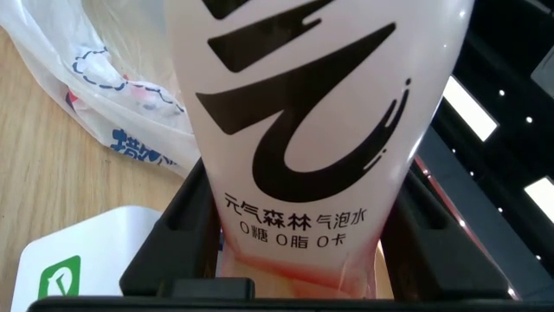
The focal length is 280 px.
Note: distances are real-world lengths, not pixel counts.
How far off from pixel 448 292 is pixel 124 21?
409 mm

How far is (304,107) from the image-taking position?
5.6cm

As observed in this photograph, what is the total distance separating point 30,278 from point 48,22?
0.155 metres

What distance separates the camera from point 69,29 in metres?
0.191

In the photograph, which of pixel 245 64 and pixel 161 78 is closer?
pixel 245 64

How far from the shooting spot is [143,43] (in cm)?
36.9

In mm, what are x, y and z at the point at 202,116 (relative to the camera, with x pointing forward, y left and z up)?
(65, 17, 9)

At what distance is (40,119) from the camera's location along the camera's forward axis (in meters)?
0.171

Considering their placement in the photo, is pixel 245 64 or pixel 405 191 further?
pixel 405 191

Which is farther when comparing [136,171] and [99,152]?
[136,171]

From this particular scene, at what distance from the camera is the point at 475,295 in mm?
63

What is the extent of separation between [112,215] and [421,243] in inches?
4.74

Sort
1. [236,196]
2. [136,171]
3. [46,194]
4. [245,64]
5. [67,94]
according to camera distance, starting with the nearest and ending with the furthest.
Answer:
[245,64]
[236,196]
[46,194]
[67,94]
[136,171]

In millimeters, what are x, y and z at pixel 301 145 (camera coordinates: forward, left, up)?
(61, -5, 3)

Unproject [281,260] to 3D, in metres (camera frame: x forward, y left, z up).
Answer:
(0.085, -0.001, -0.031)

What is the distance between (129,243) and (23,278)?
0.045 meters

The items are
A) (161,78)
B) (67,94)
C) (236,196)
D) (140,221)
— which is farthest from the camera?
(161,78)

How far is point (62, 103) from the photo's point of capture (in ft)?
0.604

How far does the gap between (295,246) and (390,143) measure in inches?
1.53

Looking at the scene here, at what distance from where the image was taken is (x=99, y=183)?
0.628 feet

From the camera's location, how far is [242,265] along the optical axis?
9.4 cm

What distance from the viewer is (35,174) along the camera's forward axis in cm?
15.2

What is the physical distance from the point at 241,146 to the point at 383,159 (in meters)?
0.033
